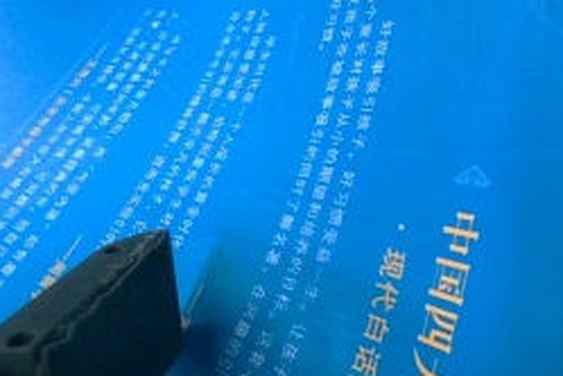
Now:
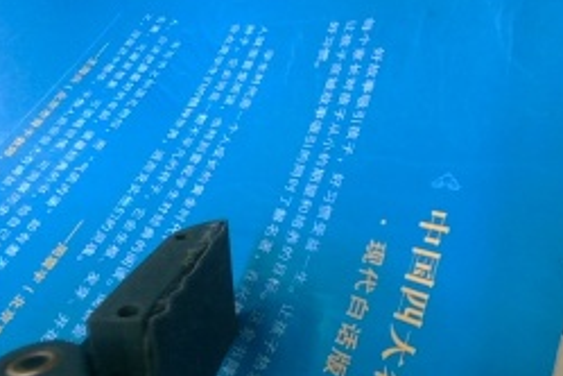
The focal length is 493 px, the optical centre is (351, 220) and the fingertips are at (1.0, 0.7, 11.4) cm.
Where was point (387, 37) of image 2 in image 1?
[397, 8]
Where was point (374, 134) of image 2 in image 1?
[386, 123]
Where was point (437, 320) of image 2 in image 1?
[468, 345]
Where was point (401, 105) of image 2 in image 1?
[415, 87]
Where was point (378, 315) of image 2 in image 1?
[400, 338]
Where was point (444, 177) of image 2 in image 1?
[469, 172]
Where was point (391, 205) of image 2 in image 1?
[409, 207]
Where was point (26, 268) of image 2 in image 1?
[22, 288]
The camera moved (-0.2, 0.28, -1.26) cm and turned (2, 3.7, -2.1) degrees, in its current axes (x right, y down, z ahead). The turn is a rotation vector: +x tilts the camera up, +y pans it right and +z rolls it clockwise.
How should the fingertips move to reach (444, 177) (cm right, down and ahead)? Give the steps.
Same point in image 1: (469, 172)
Lens distortion: too large to triangulate
Estimated depth ≈ 9.8 cm
Right of the camera = (x − centre x) × depth / focal length = (444 − 351) × 9.8 / 493 = 1.8 cm
Down from the camera = (y − centre y) × depth / focal length = (177 − 220) × 9.8 / 493 = -0.9 cm
Offset = (right, down, depth) − fingertips = (1.8, -0.9, 9.8) − (1.0, 0.7, 11.4) = (0.8, -1.6, -1.6) cm
Would closing now pinch that exact spot? no
